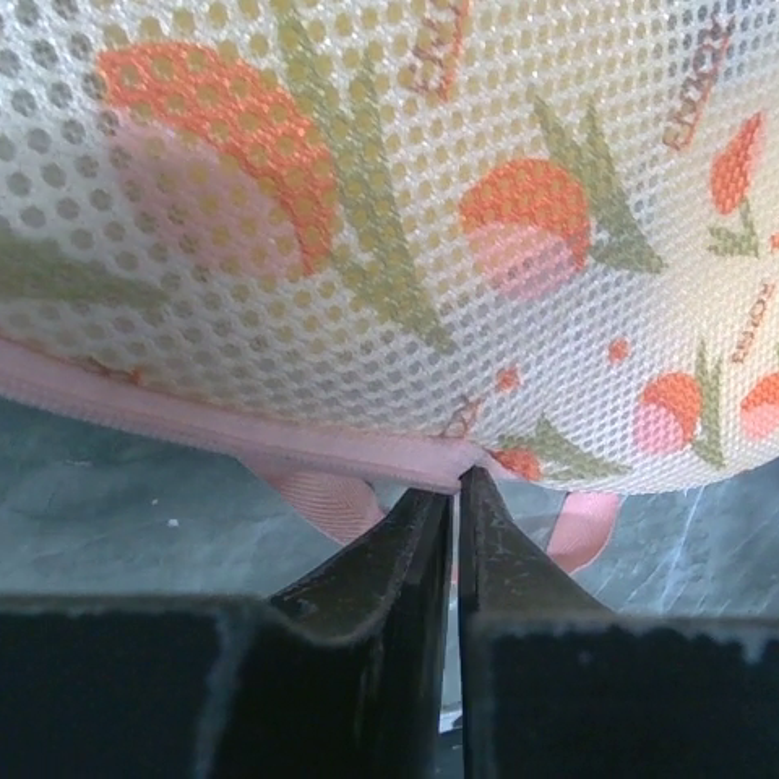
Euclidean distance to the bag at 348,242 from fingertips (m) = 0.06
